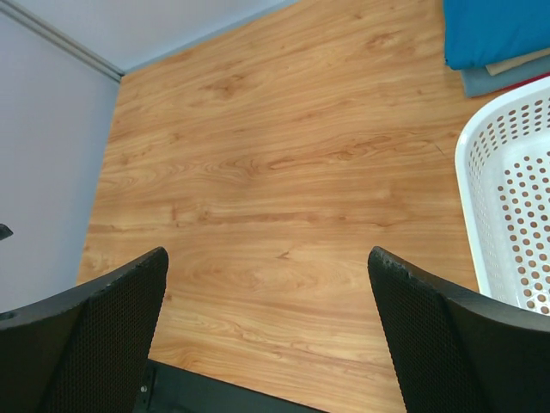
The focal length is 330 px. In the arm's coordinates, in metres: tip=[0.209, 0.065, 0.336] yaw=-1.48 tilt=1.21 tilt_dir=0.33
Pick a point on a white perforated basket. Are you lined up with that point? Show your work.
White perforated basket: at (503, 148)
Spot straight below the gripper: (409, 283)
Gap right in the image ~ 0.123 m
Gap up in the image ~ 0.149 m
Image right, in the arm's axes = (cos(yaw), sin(yaw)) = (cos(-1.48), sin(-1.48)) = (0.091, -0.996)
Image up, in the arm's axes = (-sin(yaw), cos(yaw)) = (0.996, 0.091)
Move = gap right * image right + gap up * image up = 0.123 * (0.091, -0.996) + 0.149 * (0.996, 0.091) = (0.160, -0.109) m
Target = tip + move = (0.209, 0.065) + (0.160, -0.109) = (0.369, -0.044) m
Length of the move = sqrt(0.160**2 + (-0.109)**2) = 0.194 m
Lined up (within 0.02 m)? 0.194 >= 0.02, so no
